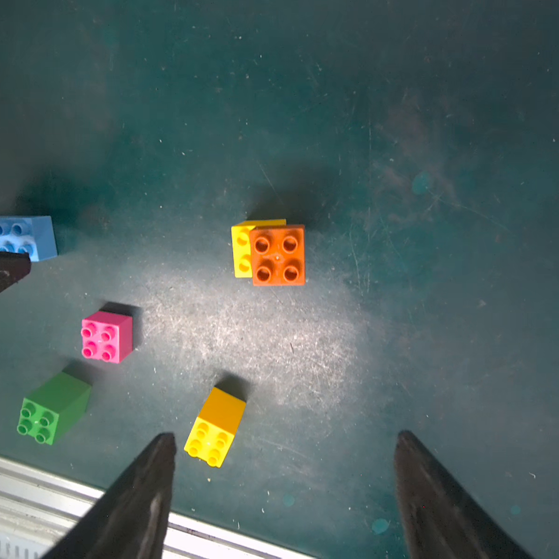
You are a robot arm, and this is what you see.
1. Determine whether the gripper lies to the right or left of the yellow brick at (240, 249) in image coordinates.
Right
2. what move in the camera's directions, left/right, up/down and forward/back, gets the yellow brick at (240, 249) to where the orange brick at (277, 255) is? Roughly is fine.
Right: 1 inch, down: 0 inches, back: 1 inch
